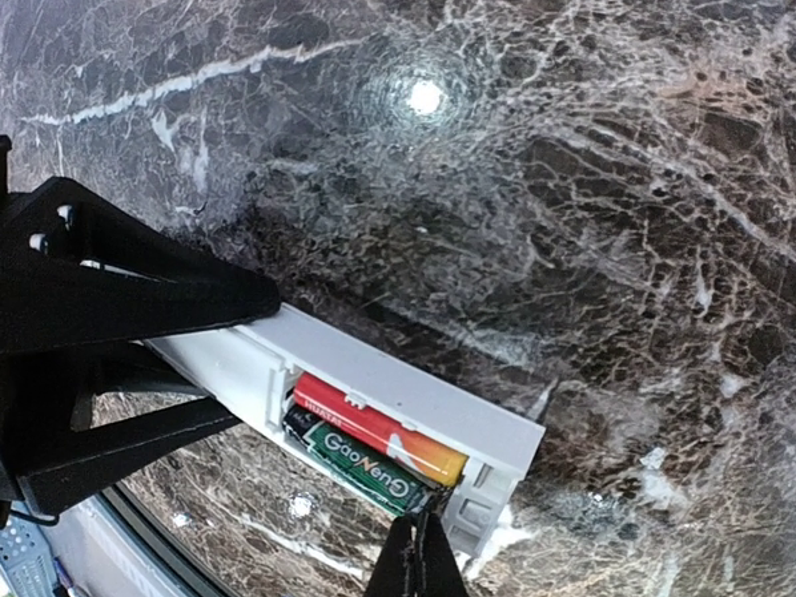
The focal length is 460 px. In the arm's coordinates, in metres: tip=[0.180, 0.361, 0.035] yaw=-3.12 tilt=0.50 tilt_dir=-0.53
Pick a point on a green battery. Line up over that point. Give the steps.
Green battery: pixel (377, 476)
Going straight down, the gripper lands at: (454, 479)
Offset right in the picture ~ -0.011 m
Offset up in the picture ~ 0.011 m
Picture right, in the arm's axes = (cos(yaw), sin(yaw)) = (cos(-3.12), sin(-3.12)) = (-1.000, -0.022)
Picture up, in the arm's axes = (-sin(yaw), cos(yaw)) = (0.022, -1.000)
Move = offset right * picture right + offset up * picture up = -0.011 * (-1.000, -0.022) + 0.011 * (0.022, -1.000) = (0.011, -0.011) m
Target = tip + move = (0.180, 0.361) + (0.011, -0.011) = (0.191, 0.350) m
Distance to move = sqrt(0.011**2 + (-0.011)**2) = 0.016 m
Lined up before the move (within 0.02 m)? 0.016 < 0.02, so yes
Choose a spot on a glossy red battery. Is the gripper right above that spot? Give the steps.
Glossy red battery: pixel (409, 447)
Going straight down, the gripper lands at: (454, 479)
Offset right in the picture ~ -0.003 m
Offset up in the picture ~ 0.020 m
Picture right, in the arm's axes = (cos(yaw), sin(yaw)) = (cos(-3.12), sin(-3.12)) = (-1.000, -0.022)
Picture up, in the arm's axes = (-sin(yaw), cos(yaw)) = (0.022, -1.000)
Move = offset right * picture right + offset up * picture up = -0.003 * (-1.000, -0.022) + 0.020 * (0.022, -1.000) = (0.003, -0.020) m
Target = tip + move = (0.180, 0.361) + (0.003, -0.020) = (0.183, 0.341) m
Distance to move = sqrt(0.003**2 + (-0.020)**2) = 0.02022 m
Lined up (within 0.02 m)? 0.02022 >= 0.02, so no
